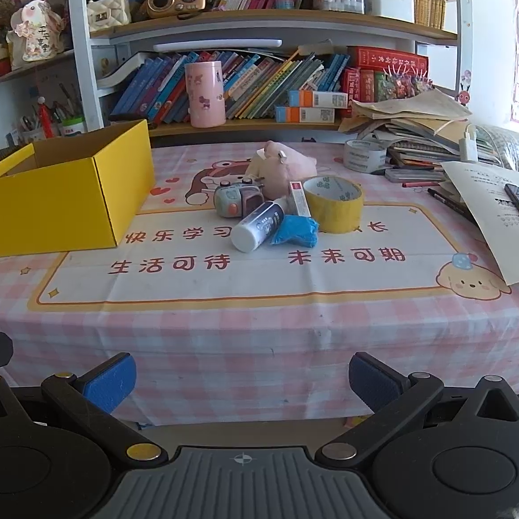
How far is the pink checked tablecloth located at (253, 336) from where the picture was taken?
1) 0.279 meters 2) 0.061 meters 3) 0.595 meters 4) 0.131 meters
1
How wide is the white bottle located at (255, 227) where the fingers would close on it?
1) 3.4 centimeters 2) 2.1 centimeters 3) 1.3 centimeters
1
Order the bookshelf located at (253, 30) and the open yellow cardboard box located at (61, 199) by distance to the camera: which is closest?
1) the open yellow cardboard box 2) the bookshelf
1
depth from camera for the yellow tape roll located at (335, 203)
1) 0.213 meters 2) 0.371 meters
2
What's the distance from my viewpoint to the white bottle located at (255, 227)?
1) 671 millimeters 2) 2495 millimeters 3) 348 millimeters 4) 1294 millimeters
3
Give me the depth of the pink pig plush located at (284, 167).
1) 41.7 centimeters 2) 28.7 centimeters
1
